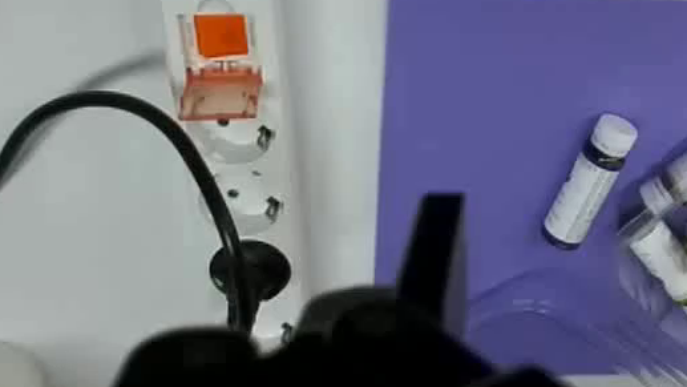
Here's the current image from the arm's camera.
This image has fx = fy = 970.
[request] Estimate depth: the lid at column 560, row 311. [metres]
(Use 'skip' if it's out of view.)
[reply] 0.580 m
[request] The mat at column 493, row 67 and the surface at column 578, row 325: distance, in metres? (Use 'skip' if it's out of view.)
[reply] 0.187 m
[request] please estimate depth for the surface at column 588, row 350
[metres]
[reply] 0.598 m
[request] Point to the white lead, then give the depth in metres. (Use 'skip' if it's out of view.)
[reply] skip
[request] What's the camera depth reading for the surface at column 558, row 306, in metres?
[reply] 0.578 m
